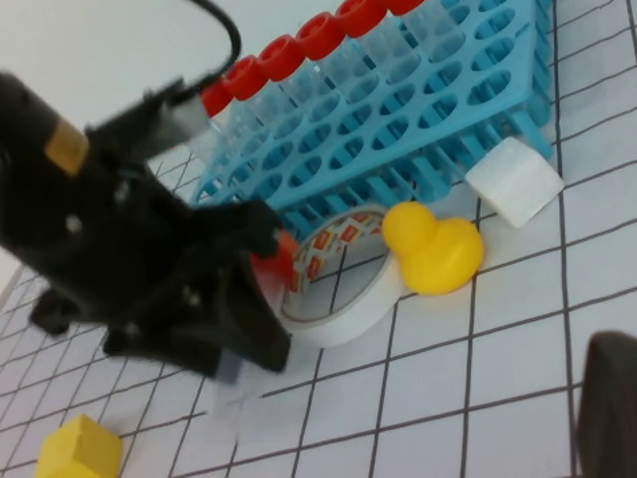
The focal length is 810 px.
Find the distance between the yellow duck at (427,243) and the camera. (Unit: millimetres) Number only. 394
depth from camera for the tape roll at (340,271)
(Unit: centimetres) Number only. 46.1
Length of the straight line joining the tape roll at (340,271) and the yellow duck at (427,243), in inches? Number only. 3.2
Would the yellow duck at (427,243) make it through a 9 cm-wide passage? yep
